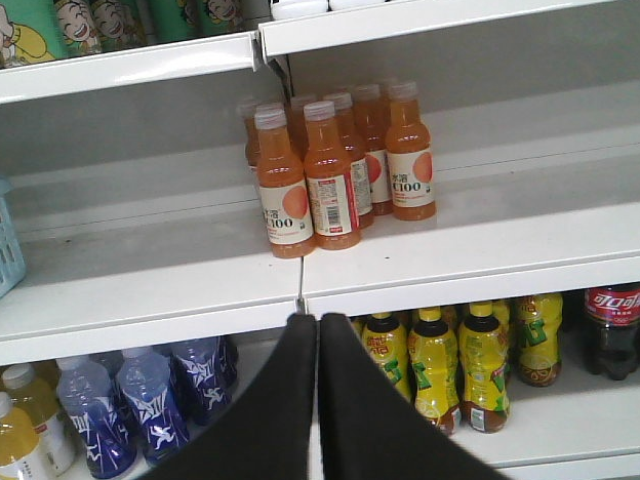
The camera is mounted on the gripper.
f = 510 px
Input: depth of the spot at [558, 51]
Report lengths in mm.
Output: About 815 mm.
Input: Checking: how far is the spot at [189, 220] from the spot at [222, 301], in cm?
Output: About 32.6 cm.
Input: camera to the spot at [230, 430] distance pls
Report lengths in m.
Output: About 0.072 m.
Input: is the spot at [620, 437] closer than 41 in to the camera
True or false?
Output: True.
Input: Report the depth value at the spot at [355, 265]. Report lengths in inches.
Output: About 25.5 in.
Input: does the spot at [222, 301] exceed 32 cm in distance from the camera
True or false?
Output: True.
